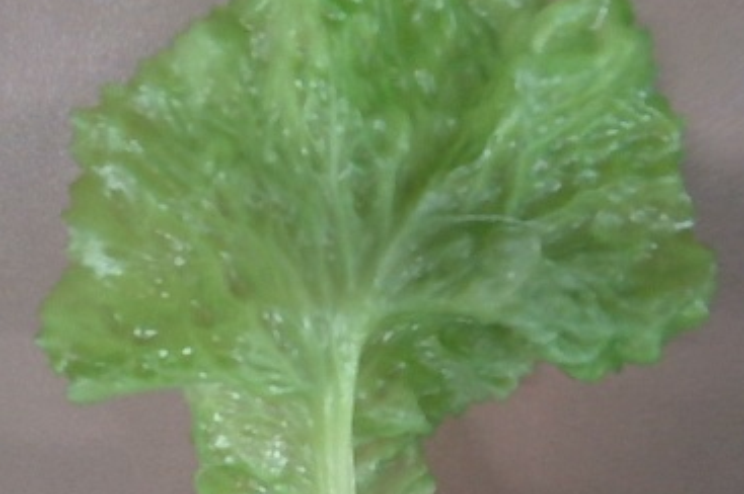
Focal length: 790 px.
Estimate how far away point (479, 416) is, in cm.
20.1
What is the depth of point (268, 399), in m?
0.148
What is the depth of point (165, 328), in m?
0.145
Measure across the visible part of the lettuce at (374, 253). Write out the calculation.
True size: about 11.1 cm
Edge pixels: (194, 413), (634, 24)
Size in pixels = sqrt((634 - 194)^2 + (413 - 24)^2) = 587 px
